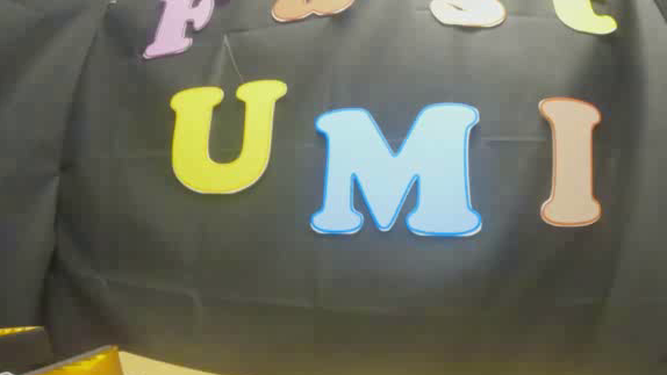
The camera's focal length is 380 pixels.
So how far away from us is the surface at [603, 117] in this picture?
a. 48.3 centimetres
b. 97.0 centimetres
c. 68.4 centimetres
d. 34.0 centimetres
c
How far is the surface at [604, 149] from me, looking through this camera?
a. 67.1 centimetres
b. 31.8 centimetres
a
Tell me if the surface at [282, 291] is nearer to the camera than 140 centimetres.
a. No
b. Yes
b
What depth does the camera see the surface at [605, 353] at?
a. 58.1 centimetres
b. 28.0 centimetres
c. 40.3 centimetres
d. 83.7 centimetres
a
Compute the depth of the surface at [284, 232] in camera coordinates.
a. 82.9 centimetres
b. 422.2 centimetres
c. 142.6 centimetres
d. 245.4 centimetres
a
